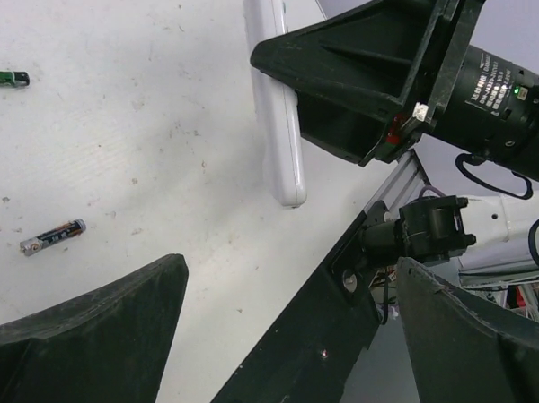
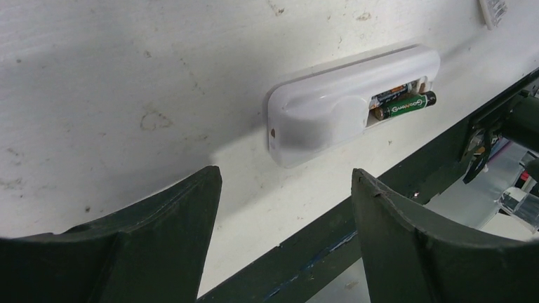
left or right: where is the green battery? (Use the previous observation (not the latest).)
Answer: Left
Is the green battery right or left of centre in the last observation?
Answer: Right
